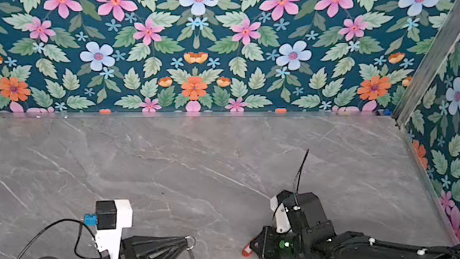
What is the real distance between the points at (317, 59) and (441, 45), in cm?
28.7
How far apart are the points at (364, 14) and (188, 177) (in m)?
0.57
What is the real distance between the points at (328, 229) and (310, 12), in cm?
54.0
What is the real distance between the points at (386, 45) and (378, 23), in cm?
7.6
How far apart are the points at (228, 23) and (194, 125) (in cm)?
29.6
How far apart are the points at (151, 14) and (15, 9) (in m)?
0.31
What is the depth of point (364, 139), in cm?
117.7
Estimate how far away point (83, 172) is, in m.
1.10
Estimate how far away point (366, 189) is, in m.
1.08
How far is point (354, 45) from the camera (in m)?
1.10
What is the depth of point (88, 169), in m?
1.12
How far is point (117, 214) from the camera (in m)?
0.57
